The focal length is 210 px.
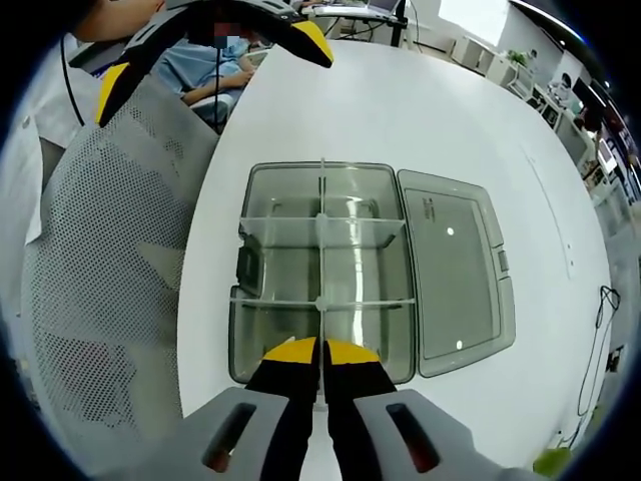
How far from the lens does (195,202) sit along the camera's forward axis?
21.7cm

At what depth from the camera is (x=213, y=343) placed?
15.0 centimetres

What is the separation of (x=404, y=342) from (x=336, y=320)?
0.183 ft

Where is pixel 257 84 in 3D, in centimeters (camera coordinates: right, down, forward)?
(-11.6, -29.2, 29.2)

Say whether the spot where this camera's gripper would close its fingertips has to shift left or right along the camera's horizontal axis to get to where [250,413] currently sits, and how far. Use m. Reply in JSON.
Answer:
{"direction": "left", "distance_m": 0.027}

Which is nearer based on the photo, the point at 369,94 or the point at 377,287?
the point at 377,287

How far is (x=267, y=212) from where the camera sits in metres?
0.189

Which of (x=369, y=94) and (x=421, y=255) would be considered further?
(x=369, y=94)

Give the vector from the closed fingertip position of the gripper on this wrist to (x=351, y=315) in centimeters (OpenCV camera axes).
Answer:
(1.9, -0.7, 3.4)

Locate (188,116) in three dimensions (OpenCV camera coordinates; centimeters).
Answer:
(-16.6, -16.1, 19.0)

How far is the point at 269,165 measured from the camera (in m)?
0.155

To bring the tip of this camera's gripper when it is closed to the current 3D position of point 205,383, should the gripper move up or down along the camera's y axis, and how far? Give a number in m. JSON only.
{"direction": "down", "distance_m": 0.060}

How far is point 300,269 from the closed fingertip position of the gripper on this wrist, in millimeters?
67

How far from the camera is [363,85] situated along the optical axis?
0.285m

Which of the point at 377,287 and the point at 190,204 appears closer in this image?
the point at 377,287

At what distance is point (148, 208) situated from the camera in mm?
161

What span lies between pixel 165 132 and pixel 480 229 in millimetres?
348

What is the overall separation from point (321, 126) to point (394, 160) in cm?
10.1

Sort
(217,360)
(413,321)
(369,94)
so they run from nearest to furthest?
(413,321), (217,360), (369,94)

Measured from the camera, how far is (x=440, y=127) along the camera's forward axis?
0.818 ft

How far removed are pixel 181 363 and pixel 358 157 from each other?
0.277 meters

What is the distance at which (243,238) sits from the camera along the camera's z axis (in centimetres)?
13.6

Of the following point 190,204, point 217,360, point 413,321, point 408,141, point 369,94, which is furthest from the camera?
point 369,94

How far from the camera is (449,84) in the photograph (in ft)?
1.068

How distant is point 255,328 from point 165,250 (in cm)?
12.7

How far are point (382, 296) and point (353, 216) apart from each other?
0.245 feet

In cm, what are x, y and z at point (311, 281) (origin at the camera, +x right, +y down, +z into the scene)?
(-0.8, 2.9, 16.9)
